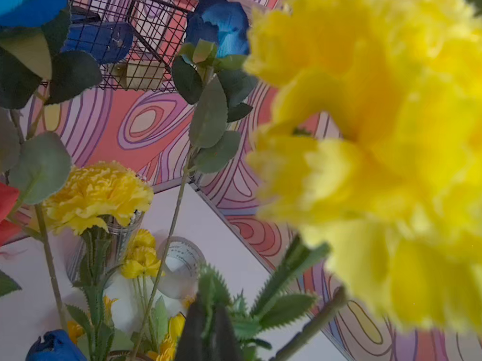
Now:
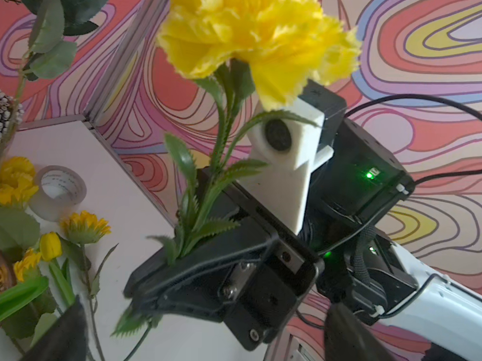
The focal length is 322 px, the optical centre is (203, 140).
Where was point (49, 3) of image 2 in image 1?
[210, 92]
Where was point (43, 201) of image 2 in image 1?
[167, 277]
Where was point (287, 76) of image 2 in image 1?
moved
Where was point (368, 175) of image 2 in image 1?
out of view
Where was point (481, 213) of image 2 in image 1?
out of view
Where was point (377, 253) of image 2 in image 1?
out of view
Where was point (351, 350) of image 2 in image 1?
on the gripper
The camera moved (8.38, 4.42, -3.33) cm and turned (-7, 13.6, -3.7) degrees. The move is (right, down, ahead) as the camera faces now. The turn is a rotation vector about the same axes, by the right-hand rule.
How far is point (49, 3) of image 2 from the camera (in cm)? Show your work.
Same point in image 1: (210, 92)
Lens distortion: small, but non-square pixels can throw off triangulation
Depth ≈ 28.0 cm
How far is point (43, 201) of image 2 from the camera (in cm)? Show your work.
Same point in image 1: (167, 277)
Lens distortion: small, but non-square pixels can throw off triangulation
Depth ≈ 60.0 cm
